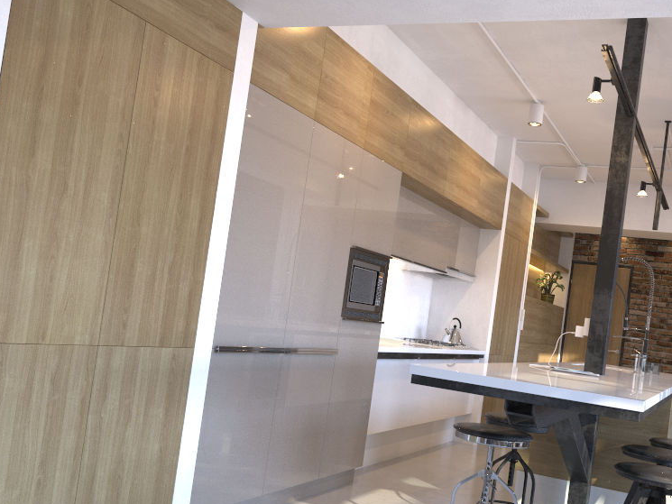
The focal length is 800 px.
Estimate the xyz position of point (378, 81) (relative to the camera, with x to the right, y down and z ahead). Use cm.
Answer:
(25, -99, 467)

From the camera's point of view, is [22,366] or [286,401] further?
[286,401]

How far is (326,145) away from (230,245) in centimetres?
95

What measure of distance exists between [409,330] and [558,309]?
3736mm

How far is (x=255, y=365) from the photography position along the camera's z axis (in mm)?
3751

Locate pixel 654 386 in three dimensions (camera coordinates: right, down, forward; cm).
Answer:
(151, 64, 372)

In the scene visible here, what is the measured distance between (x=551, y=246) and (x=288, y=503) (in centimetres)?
673

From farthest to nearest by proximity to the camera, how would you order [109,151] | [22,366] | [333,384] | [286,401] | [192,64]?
[333,384], [286,401], [192,64], [109,151], [22,366]

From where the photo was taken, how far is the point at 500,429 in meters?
3.48

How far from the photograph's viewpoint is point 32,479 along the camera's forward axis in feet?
8.55

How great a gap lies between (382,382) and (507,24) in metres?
2.38

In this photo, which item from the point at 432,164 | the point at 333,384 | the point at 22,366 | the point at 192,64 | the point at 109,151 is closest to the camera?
the point at 22,366

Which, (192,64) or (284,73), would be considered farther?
(284,73)

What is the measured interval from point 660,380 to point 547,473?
33.7 inches

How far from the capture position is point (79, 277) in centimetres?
272

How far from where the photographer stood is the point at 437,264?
21.2ft

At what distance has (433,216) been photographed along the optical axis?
6.27 metres

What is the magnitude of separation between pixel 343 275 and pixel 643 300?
6908 millimetres

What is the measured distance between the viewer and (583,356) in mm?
10382

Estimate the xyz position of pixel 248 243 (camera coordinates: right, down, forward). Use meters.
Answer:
(-0.39, -0.04, 3.61)

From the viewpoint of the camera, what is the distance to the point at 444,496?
491 cm

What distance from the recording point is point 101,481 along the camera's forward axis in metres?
2.89
